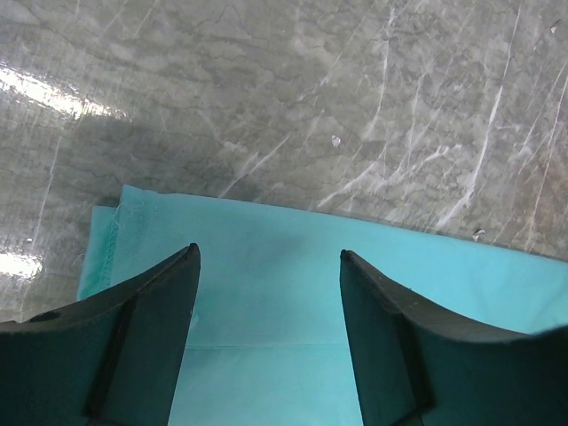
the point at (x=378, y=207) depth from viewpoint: 24 centimeters
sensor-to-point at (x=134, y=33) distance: 16 centimeters
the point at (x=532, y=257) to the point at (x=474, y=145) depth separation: 6 centimeters
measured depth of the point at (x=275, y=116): 20 centimeters
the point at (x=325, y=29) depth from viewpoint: 20 centimeters
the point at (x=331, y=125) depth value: 21 centimeters
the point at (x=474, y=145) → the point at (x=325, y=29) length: 16 centimeters
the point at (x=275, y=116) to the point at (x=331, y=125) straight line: 4 centimeters
